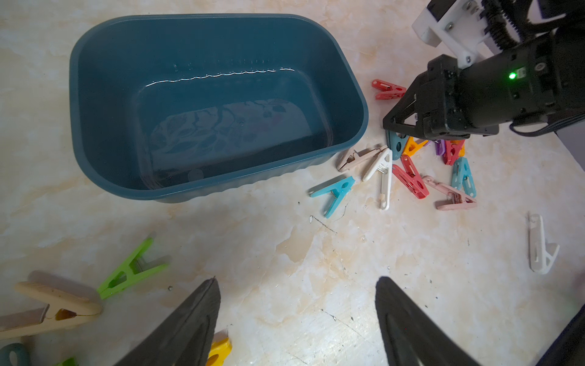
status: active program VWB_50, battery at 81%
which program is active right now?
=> VWB_50
Q: distance between the yellow clothespin seen at <218, 351> and the green clothespin seen at <133, 269> (inches)?
=> 3.7 in
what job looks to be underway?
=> probably picking up scattered pegs
Where along the depth axis is the surface at <54, 352>, counting from the camera (inches)?
=> 5.9 in
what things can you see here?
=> an open dark blue bin, a bunch of colorful clothespins, black gripper fingers and part of another black robot gripper, all over a pale surface.
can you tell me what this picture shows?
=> it's a view from above of a pale marbled surface with an empty-looking container and small clips scattered around it, while a robot gripper reaches in from the top right.
